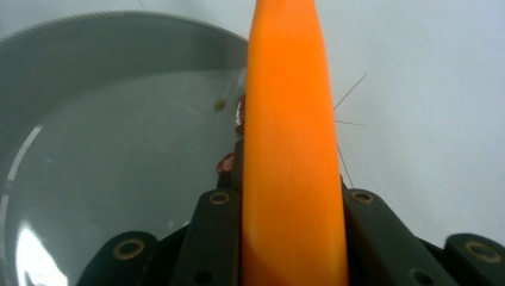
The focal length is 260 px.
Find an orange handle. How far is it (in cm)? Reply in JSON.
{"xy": [293, 235], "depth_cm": 6.4}
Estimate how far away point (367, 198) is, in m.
0.079
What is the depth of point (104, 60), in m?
0.167
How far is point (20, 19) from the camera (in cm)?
18.1
